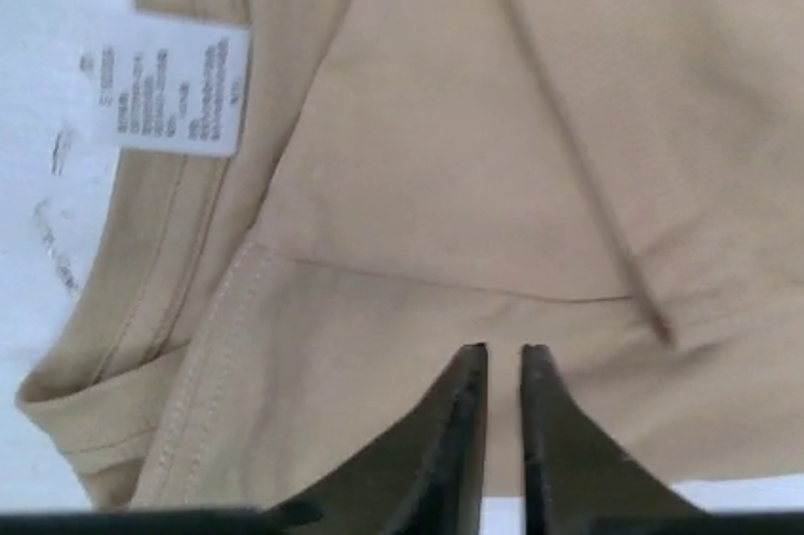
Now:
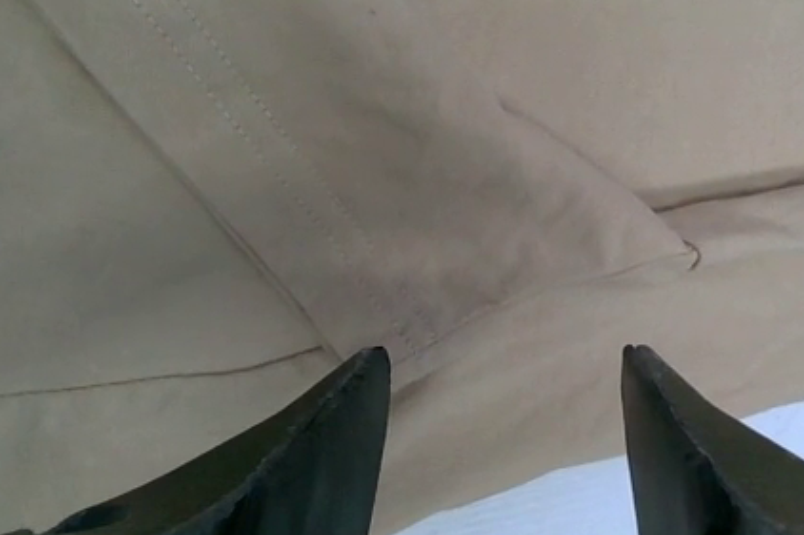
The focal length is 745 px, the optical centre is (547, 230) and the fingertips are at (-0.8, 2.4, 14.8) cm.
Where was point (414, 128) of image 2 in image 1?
[762, 113]
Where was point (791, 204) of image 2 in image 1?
out of view
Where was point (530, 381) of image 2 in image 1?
out of view
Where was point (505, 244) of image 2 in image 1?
out of view
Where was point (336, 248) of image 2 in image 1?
[669, 208]
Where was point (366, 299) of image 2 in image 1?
[686, 258]
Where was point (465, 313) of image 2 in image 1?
[772, 289]
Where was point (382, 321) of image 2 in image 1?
[695, 281]
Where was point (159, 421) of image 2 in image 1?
[490, 329]
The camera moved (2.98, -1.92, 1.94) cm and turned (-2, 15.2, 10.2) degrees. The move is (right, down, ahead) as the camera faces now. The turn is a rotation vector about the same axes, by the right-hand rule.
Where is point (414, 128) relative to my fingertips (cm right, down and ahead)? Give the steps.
Same point in image 1: (762, 113)
Lens distortion: small
With the camera's turn undone = (762, 113) rotated by (2, -15.2, -10.2) degrees = (535, 73)
Shift in x = 535 - 414 = 121 px
Pixels from centre = 535 - 547 = -12 px
Depth = (focal length × move right - pixels from centre × move ahead) / shift = (745 × 2.98 - (-12) × 1.94) / 121 = (2220.1 - (-23.28)) / 121 = 2243.38 / 121 = 18.5 cm
Right of the camera = (x - centre x) × depth / focal length = (414 - 547) × 18.5 / 745 = -3.3 cm
Down from the camera = (y - centre y) × depth / focal length = (128 - 230) × 18.5 / 745 = -2.5 cm
From the fingertips = (right, down, depth) - fingertips = (-3.3, -2.5, 18.5) - (-0.8, 2.4, 14.8) = (-2.5, -4.9, 3.7) cm
Is that point where the fingertips would close? no
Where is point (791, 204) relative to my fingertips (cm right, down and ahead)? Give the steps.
Same point in image 1: out of view, so can't triangulate
Estimated depth ≈ 25.2 cm
Right of the camera = (x - centre x) × depth / focal length = (791 - 547) × 25.2 / 745 = 8.3 cm
Down from the camera = (y - centre y) × depth / focal length = (204 - 230) × 25.2 / 745 = -0.9 cm
From the fingertips = (right, down, depth) - fingertips = (8.3, -0.9, 25.2) - (-0.8, 2.4, 14.8) = (9.1, -3.3, 10.4) cm
Is that point where the fingertips would close? no
